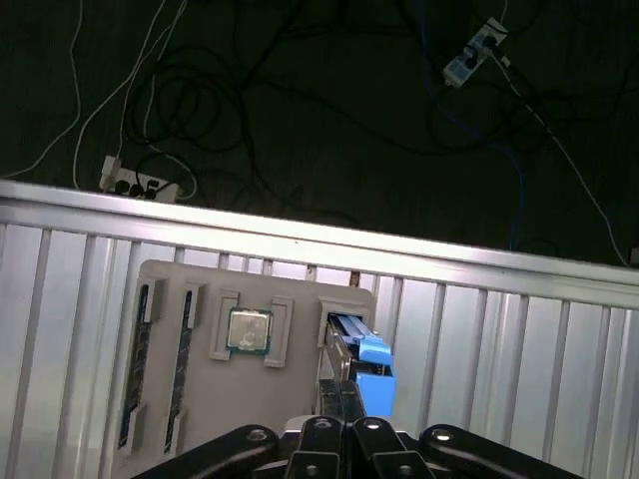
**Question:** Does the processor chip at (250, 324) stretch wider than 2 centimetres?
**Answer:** yes

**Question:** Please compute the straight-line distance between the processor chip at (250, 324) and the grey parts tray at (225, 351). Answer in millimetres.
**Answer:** 32 millimetres

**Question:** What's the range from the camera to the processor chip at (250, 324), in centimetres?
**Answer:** 33.5 centimetres

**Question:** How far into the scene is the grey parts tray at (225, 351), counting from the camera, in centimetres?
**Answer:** 33.7 centimetres

